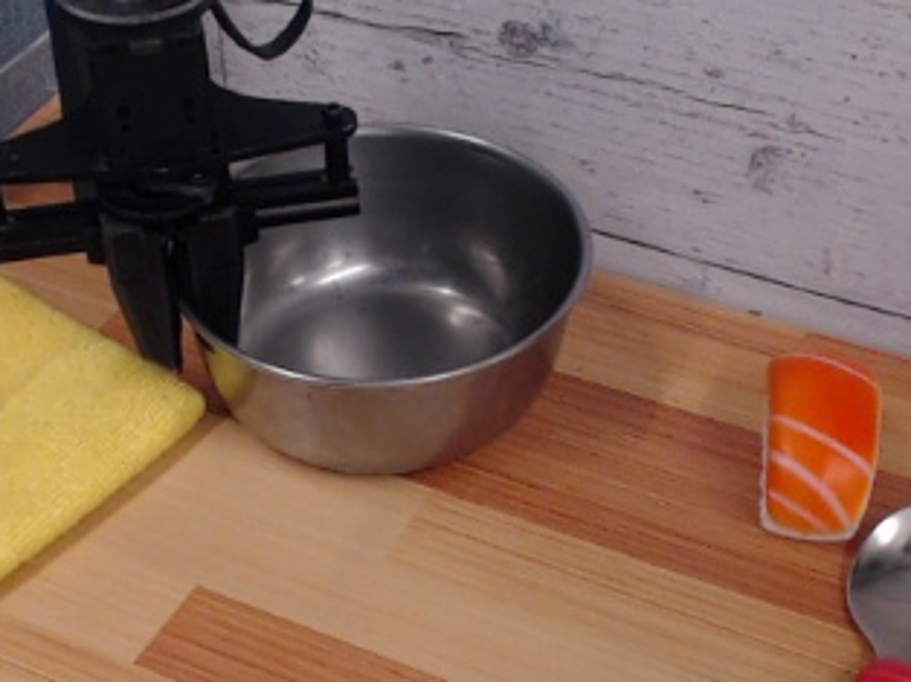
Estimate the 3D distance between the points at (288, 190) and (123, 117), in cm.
5.2
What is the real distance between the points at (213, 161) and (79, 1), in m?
0.054
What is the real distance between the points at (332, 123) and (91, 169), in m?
0.064
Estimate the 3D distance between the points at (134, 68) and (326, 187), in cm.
6.5
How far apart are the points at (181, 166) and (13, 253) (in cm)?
5.3
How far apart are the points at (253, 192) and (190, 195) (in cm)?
1.7
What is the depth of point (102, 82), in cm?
43.1
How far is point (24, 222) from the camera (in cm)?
46.2
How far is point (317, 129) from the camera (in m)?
0.460
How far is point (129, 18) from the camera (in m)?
0.412
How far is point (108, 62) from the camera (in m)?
0.427
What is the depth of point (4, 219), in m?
0.462
